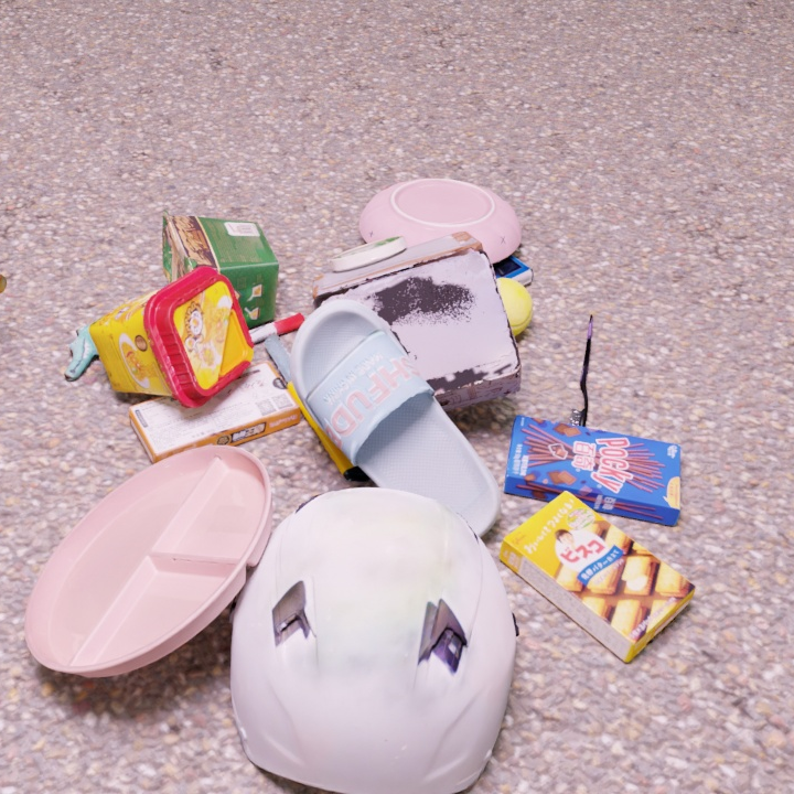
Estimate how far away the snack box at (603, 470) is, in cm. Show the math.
Endpoints: (508, 453), (681, 486)
Real size ≈ 16.4 cm
Apparent size = sqrt((681 - 508)^2 + (486 - 453)^2) = 176 px
Focal length ≈ 1010 px
Depth = focal length * real size / apparent size = 1010 * 16.4 / 176 = 94.1 cm
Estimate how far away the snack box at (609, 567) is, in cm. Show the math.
Endpoints: (526, 520), (662, 631)
Real size ≈ 14.9 cm
Apparent size = sqrt((662 - 526)^2 + (631 - 520)^2) = 176 px
Depth = focal length * real size / apparent size = 1010 * 14.9 / 176 = 85.5 cm
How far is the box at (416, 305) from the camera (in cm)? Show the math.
Endpoints: (315, 306), (486, 255)
Real size ≈ 17.7 cm
Apparent size = sqrt((486 - 315)^2 + (306 - 255)^2) = 178 px
Depth = focal length * real size / apparent size = 1010 * 17.7 / 178 = 100.4 cm
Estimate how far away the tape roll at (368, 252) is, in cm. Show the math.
Endpoints: (330, 265), (405, 243)
Real size ≈ 8.6 cm
Apparent size = sqrt((405 - 330)^2 + (265 - 243)^2) = 78 px
Depth = focal length * real size / apparent size = 1010 * 8.6 / 78 = 111.4 cm
